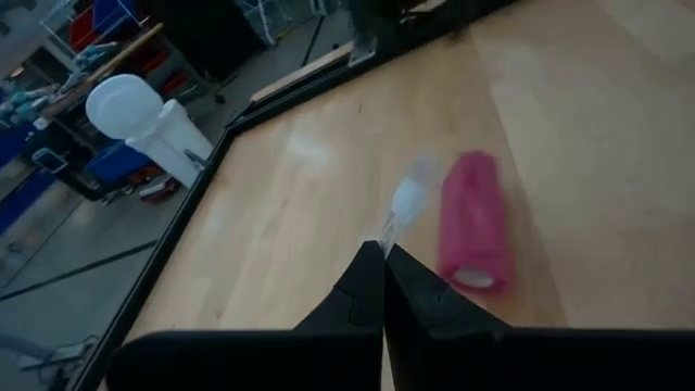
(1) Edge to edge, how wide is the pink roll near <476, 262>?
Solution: Around 1.7 in.
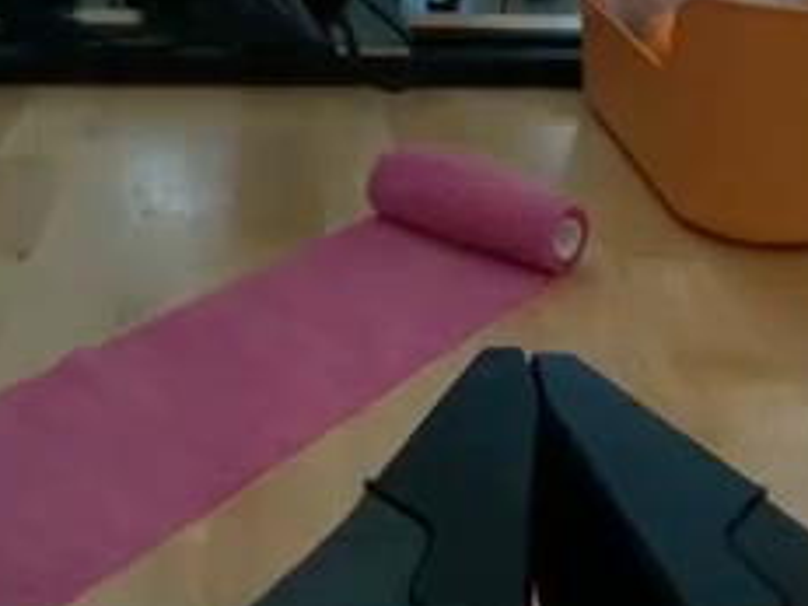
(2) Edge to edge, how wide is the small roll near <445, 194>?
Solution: Around 1.5 in.
